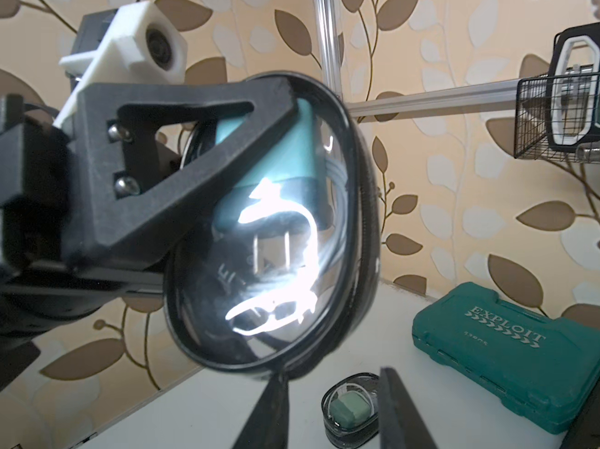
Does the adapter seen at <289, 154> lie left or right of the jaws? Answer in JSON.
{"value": "left"}
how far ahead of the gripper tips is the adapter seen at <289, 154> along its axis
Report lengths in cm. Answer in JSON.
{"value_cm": 4.9}
